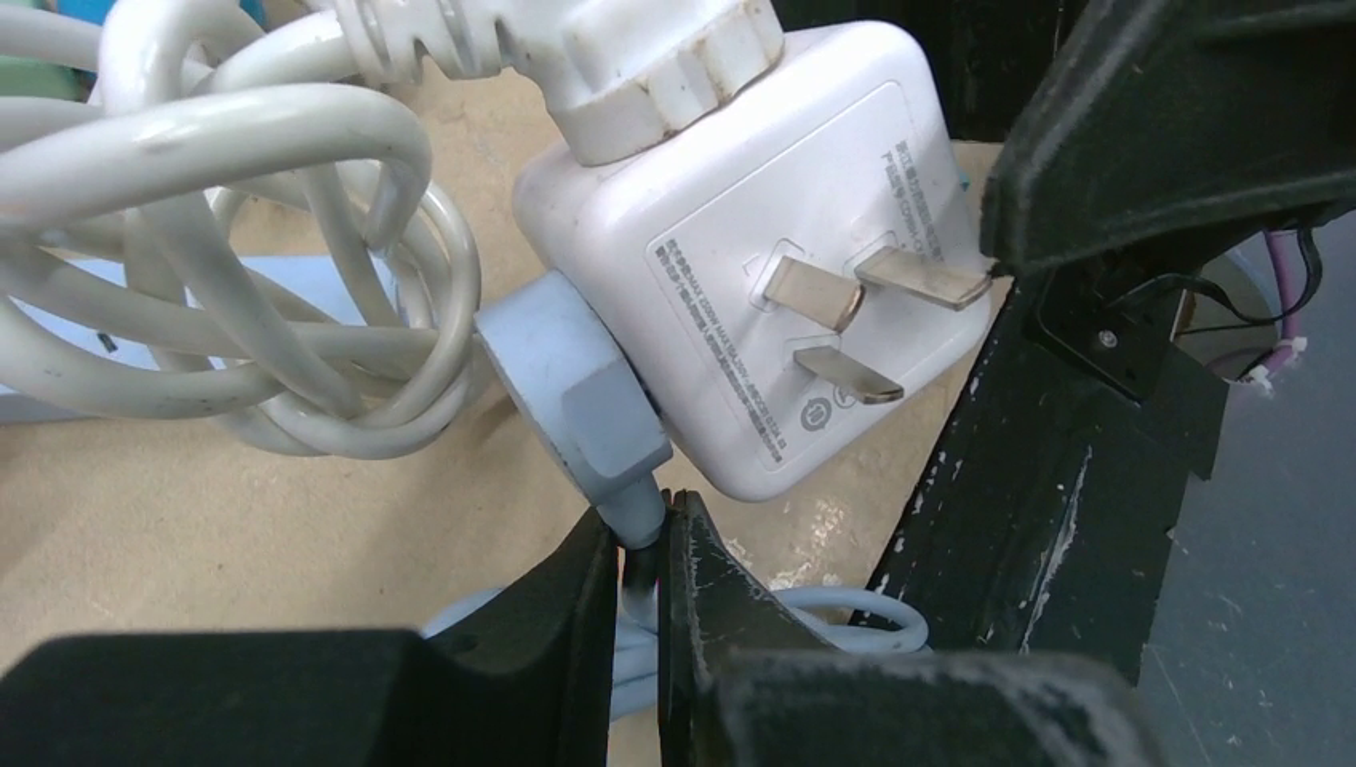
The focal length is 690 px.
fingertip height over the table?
10.2cm
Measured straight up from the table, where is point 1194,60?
20.3cm
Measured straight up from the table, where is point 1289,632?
0.0cm
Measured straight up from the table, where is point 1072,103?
20.1cm
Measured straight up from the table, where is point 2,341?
15.8cm
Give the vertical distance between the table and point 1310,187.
19.5cm
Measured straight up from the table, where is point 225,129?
18.0cm
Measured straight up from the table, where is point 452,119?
0.0cm
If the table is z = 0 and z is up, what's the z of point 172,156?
18.0cm
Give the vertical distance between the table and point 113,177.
17.9cm
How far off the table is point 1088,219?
19.3cm
